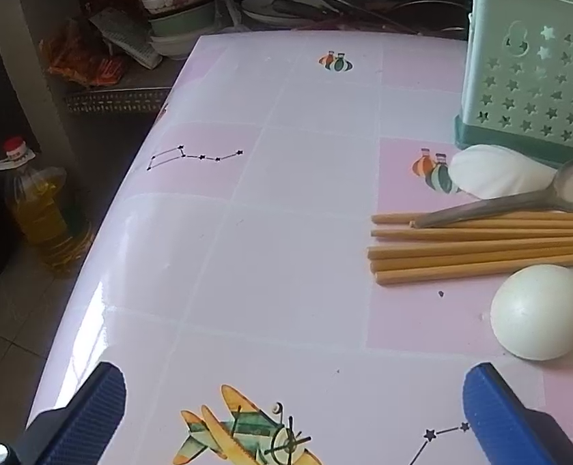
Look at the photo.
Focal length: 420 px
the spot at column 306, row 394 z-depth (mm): 192
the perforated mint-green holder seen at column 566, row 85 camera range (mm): 250
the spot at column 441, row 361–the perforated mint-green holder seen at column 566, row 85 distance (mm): 227
